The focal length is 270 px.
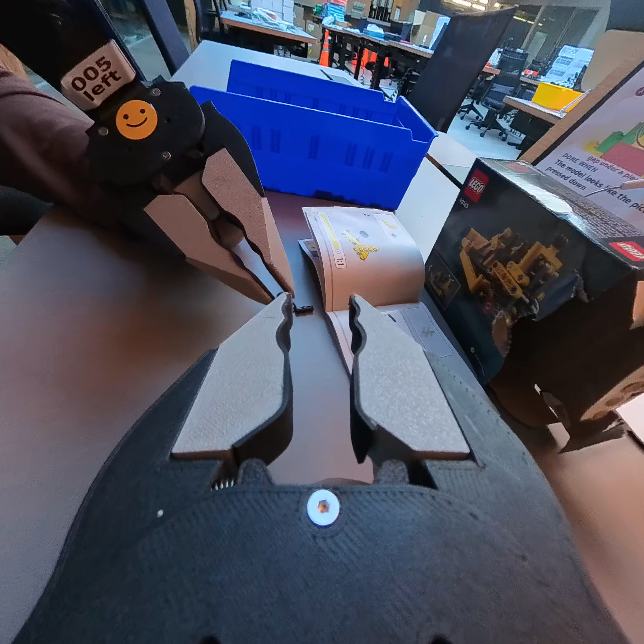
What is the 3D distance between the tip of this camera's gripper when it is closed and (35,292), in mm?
225

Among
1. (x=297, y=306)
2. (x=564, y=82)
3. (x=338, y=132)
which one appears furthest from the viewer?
(x=564, y=82)

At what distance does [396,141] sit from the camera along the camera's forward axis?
32.1 centimetres

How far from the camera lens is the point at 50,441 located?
14.7 cm

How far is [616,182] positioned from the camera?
0.693 feet

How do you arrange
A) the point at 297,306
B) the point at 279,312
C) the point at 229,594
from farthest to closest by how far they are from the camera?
the point at 297,306, the point at 279,312, the point at 229,594

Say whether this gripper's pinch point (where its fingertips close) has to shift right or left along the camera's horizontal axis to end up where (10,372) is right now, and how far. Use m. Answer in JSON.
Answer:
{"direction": "left", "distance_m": 0.191}

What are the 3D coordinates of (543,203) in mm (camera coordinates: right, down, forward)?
(136, -73, 166)

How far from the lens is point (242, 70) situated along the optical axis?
1.386ft

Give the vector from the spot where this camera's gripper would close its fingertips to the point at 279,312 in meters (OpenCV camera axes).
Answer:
(-0.018, 0.010, -0.037)

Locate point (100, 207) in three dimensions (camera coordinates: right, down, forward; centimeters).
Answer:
(-21.5, -11.2, 26.2)

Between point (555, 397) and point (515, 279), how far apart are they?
3.88 inches

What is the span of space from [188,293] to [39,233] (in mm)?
157

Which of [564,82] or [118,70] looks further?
[564,82]

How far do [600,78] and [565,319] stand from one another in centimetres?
221.3

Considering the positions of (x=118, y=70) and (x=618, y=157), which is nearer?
(x=118, y=70)

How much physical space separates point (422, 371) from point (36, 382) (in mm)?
222

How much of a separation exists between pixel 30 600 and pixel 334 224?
292 mm

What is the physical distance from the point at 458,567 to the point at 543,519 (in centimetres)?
2.3

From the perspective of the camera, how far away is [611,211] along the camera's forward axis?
8.25 inches

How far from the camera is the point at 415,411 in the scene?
7.3cm

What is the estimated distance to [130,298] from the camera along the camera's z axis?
0.715ft

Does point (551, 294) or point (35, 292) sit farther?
point (35, 292)

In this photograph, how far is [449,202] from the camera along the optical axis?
0.460 meters

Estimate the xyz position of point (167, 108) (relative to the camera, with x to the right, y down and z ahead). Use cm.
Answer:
(-9.6, -13.2, 16.7)

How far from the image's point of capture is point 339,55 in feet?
16.268

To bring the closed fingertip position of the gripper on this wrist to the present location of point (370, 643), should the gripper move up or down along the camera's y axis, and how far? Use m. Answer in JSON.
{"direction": "down", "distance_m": 0.057}
